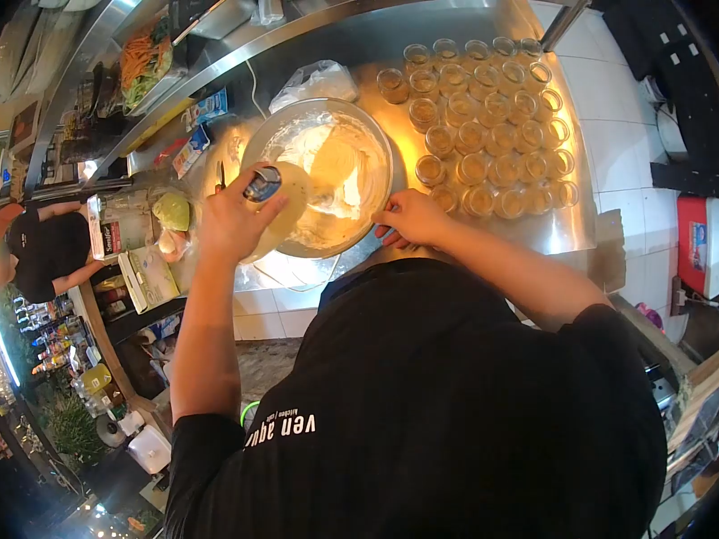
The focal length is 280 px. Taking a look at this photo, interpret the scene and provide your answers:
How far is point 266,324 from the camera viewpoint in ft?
5.623

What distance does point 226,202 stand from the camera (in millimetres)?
347

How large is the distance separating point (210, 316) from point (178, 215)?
1.789 feet

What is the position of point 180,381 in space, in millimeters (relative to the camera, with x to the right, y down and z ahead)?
(-245, 154, 300)

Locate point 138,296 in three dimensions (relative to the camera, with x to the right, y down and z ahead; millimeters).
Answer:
(-719, 86, 686)

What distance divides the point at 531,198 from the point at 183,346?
0.673 metres

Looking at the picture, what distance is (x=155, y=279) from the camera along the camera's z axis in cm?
76.6

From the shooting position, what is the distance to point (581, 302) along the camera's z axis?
0.909 feet

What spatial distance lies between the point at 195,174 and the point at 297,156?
1.310 feet

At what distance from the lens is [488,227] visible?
0.553m

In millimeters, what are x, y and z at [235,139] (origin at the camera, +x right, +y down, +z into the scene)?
(-337, -360, 648)

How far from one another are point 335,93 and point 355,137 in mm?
110

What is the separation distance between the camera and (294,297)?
1615 mm

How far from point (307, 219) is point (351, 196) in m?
0.115

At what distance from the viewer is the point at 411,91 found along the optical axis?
489mm

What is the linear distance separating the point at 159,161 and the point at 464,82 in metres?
0.959

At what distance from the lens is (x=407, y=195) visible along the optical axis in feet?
1.422

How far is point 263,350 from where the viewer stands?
157.6 centimetres
